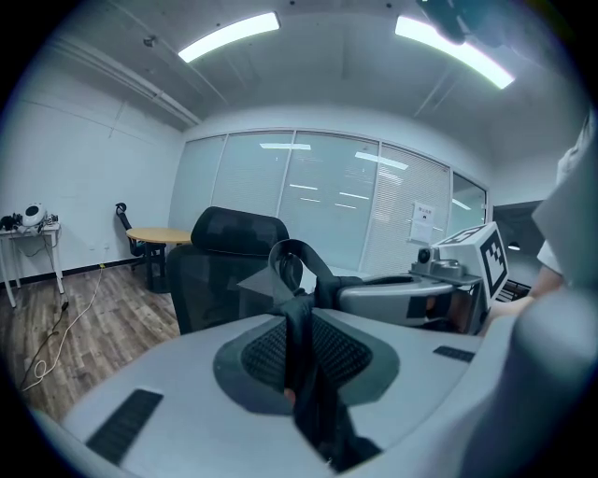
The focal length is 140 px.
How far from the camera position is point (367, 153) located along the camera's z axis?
137.5cm

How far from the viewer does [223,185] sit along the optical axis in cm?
174.7

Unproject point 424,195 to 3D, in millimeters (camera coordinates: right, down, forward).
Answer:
(1470, -525, 1278)

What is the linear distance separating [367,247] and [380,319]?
5.036 ft

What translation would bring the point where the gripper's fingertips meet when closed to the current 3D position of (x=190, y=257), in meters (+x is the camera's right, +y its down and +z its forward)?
(-0.369, 0.003, 0.292)

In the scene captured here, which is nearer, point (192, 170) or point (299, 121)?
point (299, 121)

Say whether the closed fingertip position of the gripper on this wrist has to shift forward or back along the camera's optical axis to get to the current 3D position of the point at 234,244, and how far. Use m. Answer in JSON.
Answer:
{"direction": "forward", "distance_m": 0.372}

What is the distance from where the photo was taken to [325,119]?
142.3 cm

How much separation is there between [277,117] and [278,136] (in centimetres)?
34.5

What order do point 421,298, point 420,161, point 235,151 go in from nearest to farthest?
point 421,298 < point 420,161 < point 235,151

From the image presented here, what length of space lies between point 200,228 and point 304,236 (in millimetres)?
1246

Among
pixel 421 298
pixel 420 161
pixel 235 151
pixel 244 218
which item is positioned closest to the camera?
pixel 421 298

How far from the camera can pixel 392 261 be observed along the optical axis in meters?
1.413

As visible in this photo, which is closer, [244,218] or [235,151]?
[244,218]

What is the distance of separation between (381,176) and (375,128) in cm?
65.1

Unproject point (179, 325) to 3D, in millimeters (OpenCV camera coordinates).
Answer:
(-399, 287, 347)

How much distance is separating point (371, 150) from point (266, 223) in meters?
1.598

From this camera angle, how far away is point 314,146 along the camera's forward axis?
1.486m

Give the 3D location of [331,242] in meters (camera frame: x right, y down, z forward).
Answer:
(0.363, 0.020, 1.535)

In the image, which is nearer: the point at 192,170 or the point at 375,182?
the point at 375,182

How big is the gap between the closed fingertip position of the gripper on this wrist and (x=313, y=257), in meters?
0.060

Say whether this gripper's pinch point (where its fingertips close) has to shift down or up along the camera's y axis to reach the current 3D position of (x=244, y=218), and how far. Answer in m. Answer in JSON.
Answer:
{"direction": "up", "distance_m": 0.137}

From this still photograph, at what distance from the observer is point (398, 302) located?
3.44 inches

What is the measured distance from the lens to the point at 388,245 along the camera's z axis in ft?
4.634

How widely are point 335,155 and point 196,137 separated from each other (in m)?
2.374

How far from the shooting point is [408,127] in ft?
4.007

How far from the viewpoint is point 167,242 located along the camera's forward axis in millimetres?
1202
